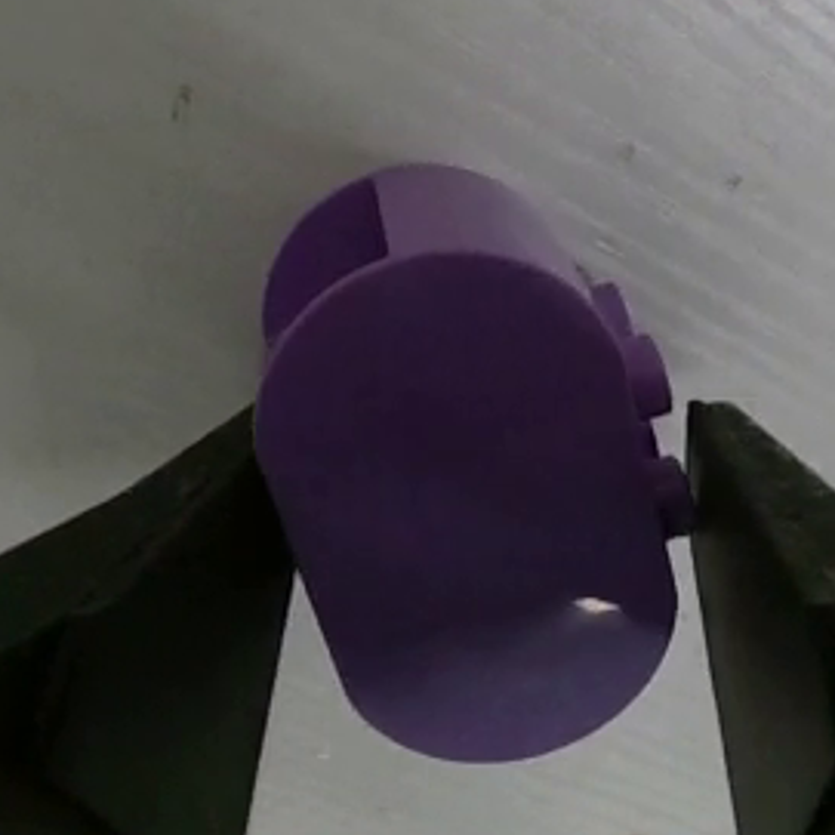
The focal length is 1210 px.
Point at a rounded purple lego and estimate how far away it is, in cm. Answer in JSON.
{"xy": [466, 494], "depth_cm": 11.8}
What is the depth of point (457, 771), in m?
0.18
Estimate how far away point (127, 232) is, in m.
0.14
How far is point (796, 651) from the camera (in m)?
0.09
